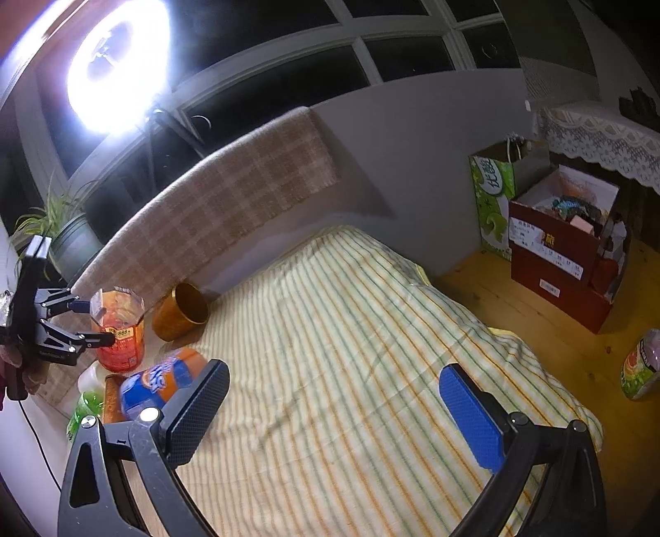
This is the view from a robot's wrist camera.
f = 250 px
How far away does the plaid headboard @ <231, 194> sit from the point where this was shot, in centimeters? Reply in plain English.
Maybe 32.2 cm.
camera to the striped bedcover @ <351, 351> distance pls
In centimeters, please. Reply in plain English.
20.5 cm, roughly.
Length of the straight line joining the striped bedcover @ <351, 351> and the plaid headboard @ <231, 194>, in centimeters? Reply in plain English.
Roughly 26.9 cm in a straight line.
Is it point <206, 149> or point <504, 286> that's farther from the camera? Reply in plain English.
Point <504, 286> is further away.
Point <478, 103> is how far from the camera, in centimeters? Reply in plain English.
Point <478, 103> sits about 37.3 cm away.
Let me know the depth of point <387, 380>. In centimeters, please. Reply in plain English.
Somewhere near 17.2 cm.
